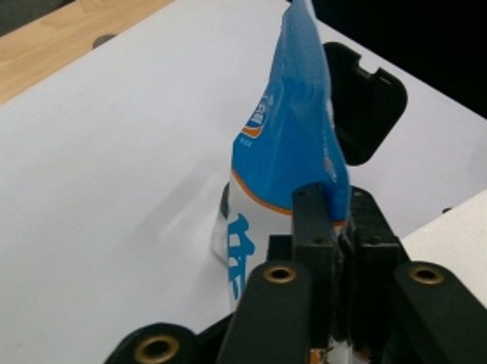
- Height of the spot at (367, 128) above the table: 5 inches
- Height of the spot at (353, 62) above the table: 6 inches
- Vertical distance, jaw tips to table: 8 inches
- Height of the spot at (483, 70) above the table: 1 inch
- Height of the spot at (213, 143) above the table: 0 inches
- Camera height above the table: 12 inches
